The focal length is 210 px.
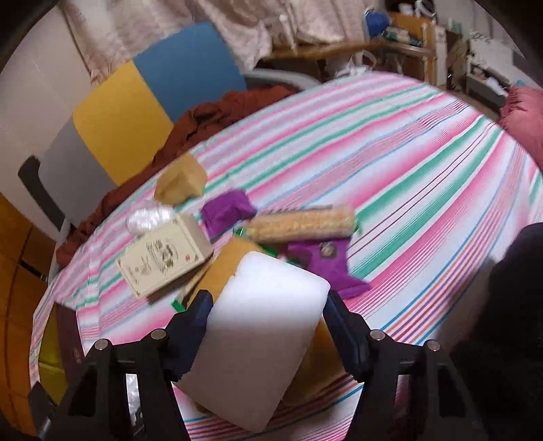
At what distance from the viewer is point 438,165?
196 mm

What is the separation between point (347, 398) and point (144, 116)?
1.020m

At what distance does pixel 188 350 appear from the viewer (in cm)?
7.4

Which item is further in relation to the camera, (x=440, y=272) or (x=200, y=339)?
(x=440, y=272)

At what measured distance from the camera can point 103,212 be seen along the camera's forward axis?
395mm

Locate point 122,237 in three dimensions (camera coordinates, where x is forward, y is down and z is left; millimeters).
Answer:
(328, 2, 275)

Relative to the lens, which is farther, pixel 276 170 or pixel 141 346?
pixel 276 170

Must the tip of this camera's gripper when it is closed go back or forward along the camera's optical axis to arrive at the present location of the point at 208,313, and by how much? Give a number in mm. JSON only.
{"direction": "back", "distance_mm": 25}

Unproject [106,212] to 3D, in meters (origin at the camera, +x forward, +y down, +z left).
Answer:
(0.397, -0.057, 0.393)

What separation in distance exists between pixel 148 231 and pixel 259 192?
16.1 centimetres

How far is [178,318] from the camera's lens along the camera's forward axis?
86 millimetres

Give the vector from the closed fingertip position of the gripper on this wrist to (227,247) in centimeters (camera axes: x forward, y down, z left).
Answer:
(4.9, -2.7, 3.5)

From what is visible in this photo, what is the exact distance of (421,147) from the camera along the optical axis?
22.1 cm

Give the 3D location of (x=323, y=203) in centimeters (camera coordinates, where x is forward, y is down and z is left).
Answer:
(22.7, -3.7, -6.4)

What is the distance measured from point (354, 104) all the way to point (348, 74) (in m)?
0.633

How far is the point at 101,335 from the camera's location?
227 millimetres

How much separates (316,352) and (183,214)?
0.169 metres

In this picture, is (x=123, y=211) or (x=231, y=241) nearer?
(x=231, y=241)

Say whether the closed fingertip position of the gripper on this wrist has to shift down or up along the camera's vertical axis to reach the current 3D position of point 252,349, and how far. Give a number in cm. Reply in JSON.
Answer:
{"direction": "down", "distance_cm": 2.2}

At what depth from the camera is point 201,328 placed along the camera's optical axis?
9.4cm

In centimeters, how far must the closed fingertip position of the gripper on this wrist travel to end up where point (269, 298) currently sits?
1.8

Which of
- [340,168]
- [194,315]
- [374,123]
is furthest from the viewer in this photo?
[374,123]

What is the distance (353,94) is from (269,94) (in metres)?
0.260

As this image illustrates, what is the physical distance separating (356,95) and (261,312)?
45.6cm

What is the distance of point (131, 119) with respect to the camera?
25.37 inches

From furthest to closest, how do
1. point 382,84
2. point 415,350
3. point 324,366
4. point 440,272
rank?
point 382,84
point 440,272
point 324,366
point 415,350

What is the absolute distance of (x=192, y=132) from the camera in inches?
19.29
